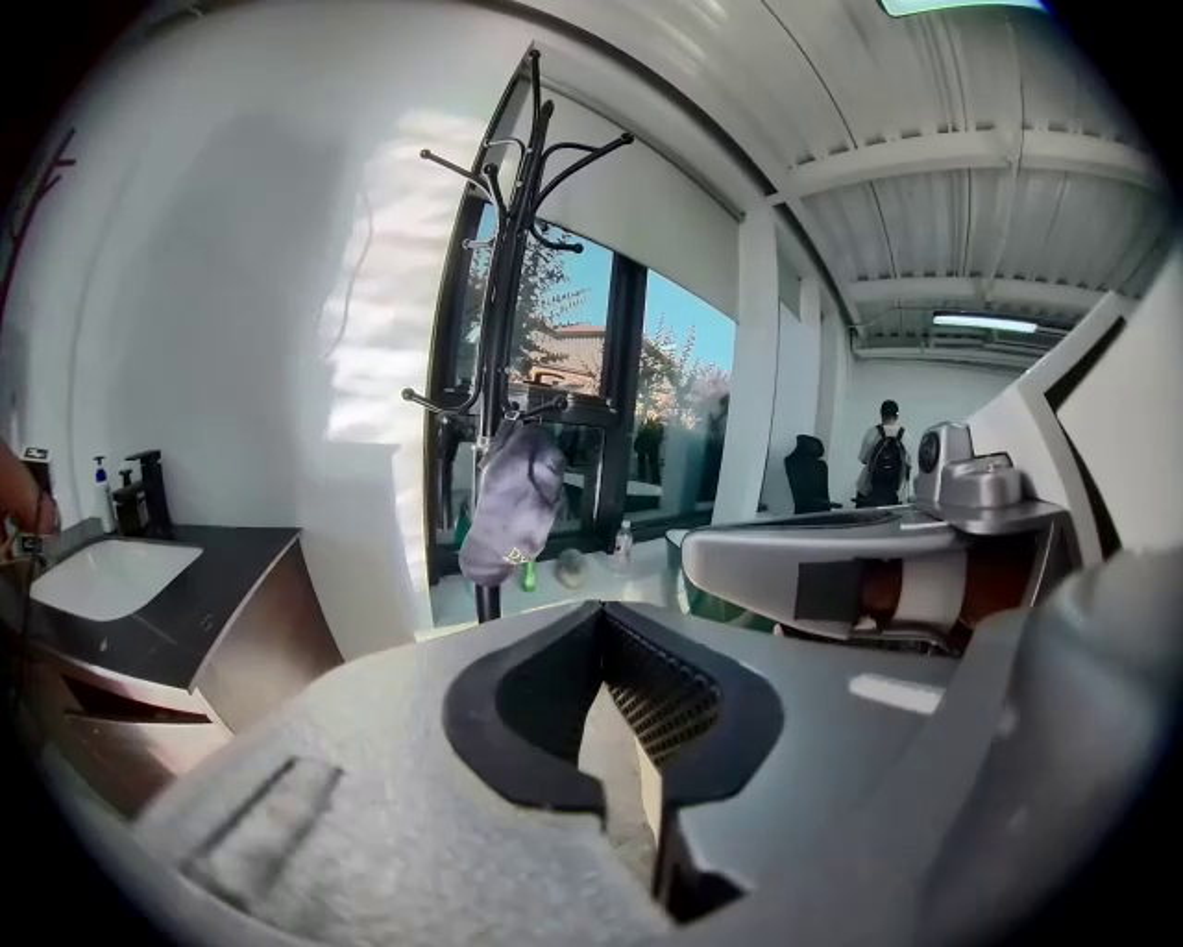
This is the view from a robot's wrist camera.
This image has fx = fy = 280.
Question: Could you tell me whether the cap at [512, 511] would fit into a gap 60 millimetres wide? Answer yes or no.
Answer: no

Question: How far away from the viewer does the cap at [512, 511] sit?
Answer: 37.1 centimetres

